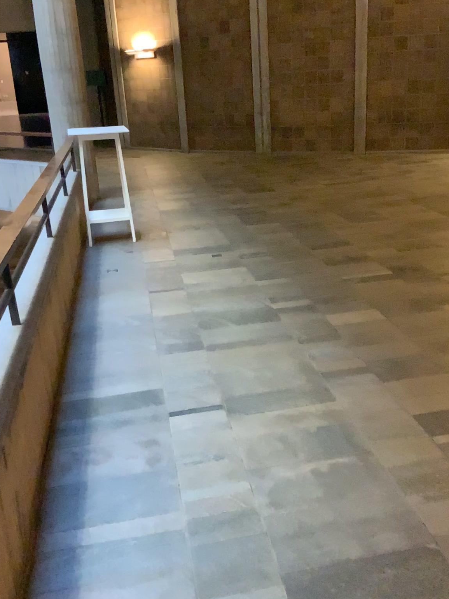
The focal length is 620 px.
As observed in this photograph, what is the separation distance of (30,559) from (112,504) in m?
0.40

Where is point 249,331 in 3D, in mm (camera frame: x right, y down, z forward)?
(169, 222, 4236)

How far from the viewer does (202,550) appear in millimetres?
2393

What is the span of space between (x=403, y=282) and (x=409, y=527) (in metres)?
2.77

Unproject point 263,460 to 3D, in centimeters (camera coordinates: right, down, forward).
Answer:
(18, 74, 290)

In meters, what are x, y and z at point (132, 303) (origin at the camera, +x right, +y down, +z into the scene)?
(-0.71, 0.03, 4.85)

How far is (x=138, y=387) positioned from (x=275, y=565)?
1560 mm

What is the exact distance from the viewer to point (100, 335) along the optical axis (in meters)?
4.34

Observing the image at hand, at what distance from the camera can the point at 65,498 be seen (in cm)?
271

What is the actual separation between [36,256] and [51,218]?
1.01 meters

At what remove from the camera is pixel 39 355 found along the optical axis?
3161mm

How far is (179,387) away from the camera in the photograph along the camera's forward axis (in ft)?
11.8

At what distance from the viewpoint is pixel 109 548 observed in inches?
95.9

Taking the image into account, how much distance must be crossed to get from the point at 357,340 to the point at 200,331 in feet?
3.50

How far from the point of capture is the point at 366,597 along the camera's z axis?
214 centimetres

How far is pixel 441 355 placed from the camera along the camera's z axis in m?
3.75

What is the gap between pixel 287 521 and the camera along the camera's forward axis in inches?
98.9

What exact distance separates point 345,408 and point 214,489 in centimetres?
90
